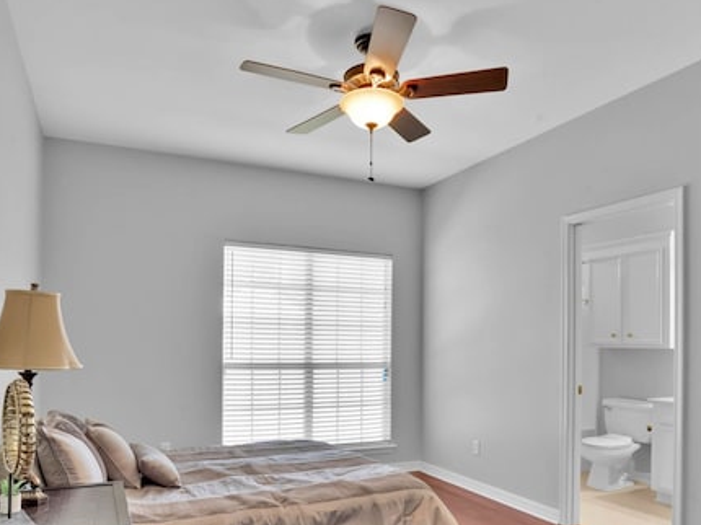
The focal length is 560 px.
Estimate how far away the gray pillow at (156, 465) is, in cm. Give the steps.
Endpoints: (131, 444), (181, 486)
Physical size ≈ 34.5 cm
Size in the image = sqrt((181 - 131)^2 + (486 - 444)^2) = 65 px
Distance = focal length * physical size / size in the image = 560 * 34.5 / 65 = 297.2 cm
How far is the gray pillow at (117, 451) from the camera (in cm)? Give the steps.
Endpoints: (99, 423), (135, 488)
Physical size ≈ 38.6 cm
Size in the image = sqrt((135 - 99)^2 + (488 - 423)^2) = 74 px
Distance = focal length * physical size / size in the image = 560 * 38.6 / 74 = 292.1 cm
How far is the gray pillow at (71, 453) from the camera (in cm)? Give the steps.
Endpoints: (37, 457), (99, 457)
Physical size ≈ 27.2 cm
Size in the image = 99 - 37 = 62 px
Distance = focal length * physical size / size in the image = 560 * 27.2 / 62 = 245.7 cm
